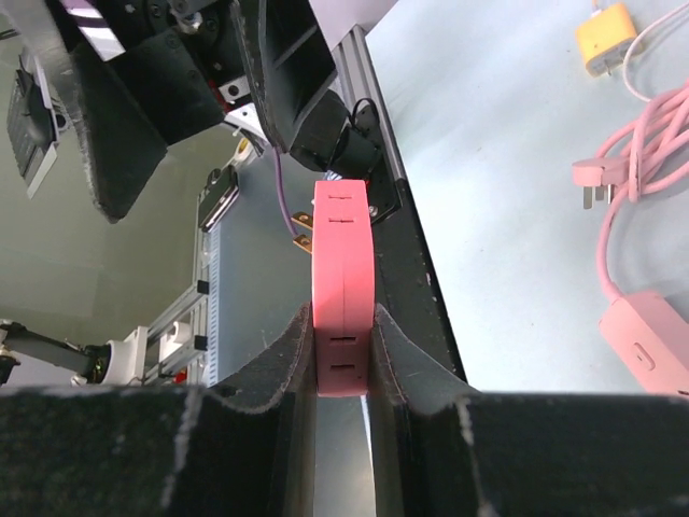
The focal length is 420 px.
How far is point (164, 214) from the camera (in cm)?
192.0
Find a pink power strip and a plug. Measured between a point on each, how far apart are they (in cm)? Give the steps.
Pink power strip: pixel (342, 274), depth ≈ 11.5 cm
Plug: pixel (606, 37), depth ≈ 36.3 cm
Gap in the image plane ≈ 30.1 cm
Depth gap = 36.3 − 11.5 = 24.8 cm
Distance = √(gap in the image plane² + depth gap²) = √(30.1² + 24.8²) = 39.0 cm
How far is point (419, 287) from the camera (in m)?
0.469
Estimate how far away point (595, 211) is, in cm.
35.5
